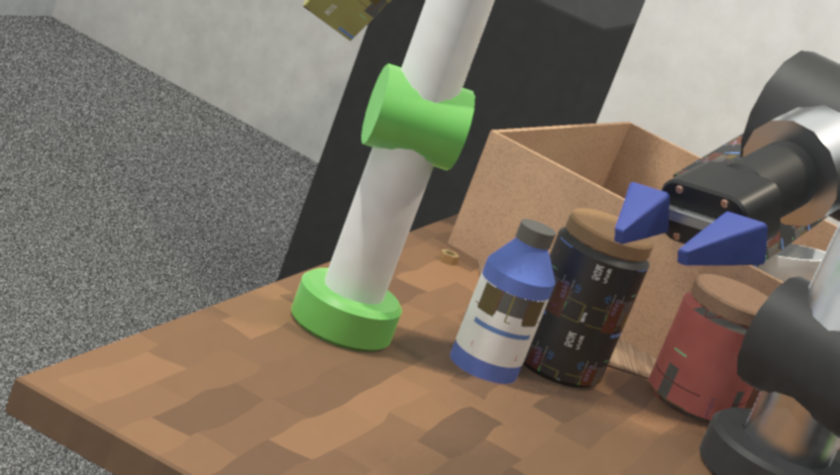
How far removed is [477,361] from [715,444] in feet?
0.66

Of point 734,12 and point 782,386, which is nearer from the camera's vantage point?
point 782,386

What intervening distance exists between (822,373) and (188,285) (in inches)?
99.00

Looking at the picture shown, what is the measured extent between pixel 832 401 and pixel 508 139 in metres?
0.46

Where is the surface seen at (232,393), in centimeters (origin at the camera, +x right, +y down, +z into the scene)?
(-13.2, 11.0, 132.7)

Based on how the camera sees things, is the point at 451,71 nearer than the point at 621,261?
Yes

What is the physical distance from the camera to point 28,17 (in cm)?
528.1

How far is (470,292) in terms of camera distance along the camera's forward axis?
1710mm

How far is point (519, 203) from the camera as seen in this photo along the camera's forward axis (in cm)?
177.7

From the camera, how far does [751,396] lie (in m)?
1.67

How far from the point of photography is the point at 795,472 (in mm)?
1472

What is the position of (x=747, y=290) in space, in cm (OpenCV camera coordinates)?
(28.2, 4.6, 162.4)

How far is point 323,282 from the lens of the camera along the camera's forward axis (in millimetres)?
1496

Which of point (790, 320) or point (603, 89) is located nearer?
point (790, 320)

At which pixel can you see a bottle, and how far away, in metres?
[506,306], 1.501 metres

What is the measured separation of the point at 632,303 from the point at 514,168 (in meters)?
0.26

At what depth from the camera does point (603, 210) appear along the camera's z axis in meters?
1.73

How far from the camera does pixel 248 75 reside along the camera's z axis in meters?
5.05
